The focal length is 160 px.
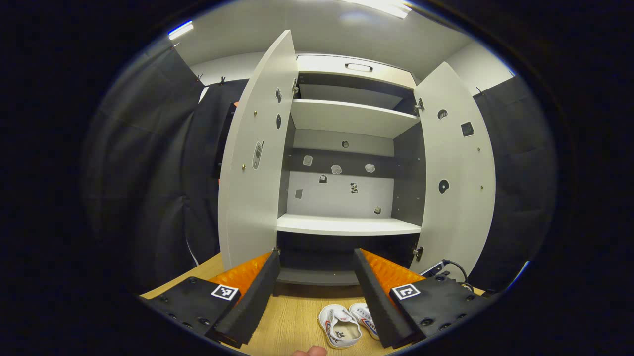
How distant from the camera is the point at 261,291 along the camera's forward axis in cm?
8.2

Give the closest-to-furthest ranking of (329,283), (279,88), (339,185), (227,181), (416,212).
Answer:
(227,181) < (279,88) < (329,283) < (416,212) < (339,185)

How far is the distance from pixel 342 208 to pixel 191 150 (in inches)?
39.28

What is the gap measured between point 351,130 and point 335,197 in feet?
1.210

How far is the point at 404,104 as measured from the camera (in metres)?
0.558

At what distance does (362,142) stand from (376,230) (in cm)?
48.9

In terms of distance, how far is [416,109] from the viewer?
46.5 cm

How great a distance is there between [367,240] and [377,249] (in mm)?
90

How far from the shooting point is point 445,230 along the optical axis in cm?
30.8

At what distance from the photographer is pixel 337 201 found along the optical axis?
2.391ft

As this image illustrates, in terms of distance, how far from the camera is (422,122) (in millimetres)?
442

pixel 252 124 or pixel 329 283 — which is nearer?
pixel 252 124

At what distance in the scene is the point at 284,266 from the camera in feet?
1.616

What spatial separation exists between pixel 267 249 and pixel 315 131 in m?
0.624

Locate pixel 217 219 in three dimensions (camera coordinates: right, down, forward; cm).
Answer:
(-67.6, 29.8, 90.7)

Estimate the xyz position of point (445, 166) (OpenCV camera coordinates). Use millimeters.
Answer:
(370, -49, 341)

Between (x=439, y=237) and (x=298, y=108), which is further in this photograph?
(x=298, y=108)

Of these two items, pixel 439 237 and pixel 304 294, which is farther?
pixel 304 294

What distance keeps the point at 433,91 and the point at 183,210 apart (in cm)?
140.6

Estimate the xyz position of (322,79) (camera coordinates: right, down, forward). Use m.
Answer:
(0.026, -0.476, 0.522)

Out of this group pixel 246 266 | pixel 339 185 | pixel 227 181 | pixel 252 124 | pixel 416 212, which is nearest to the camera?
pixel 246 266

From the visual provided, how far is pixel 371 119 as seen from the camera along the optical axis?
566 mm

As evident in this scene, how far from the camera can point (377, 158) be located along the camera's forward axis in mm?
734
